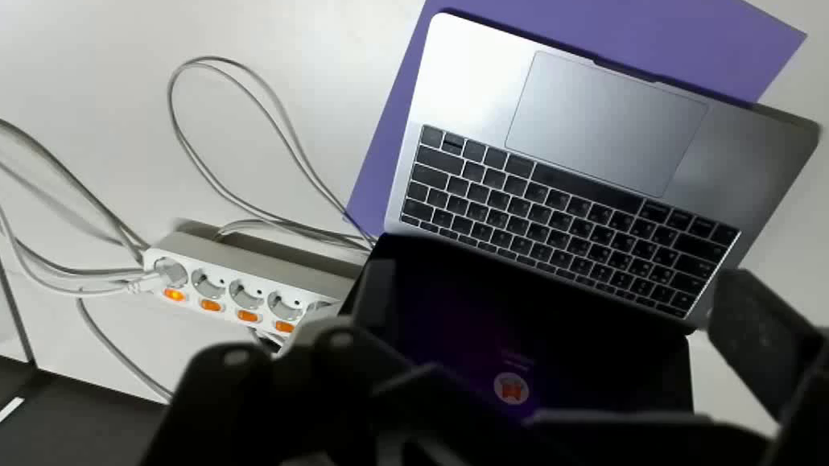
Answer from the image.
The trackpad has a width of 3.2 in.
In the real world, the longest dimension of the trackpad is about 5.4 in.
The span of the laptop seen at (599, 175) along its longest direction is 12.0 in.
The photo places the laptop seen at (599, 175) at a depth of 19.3 in.
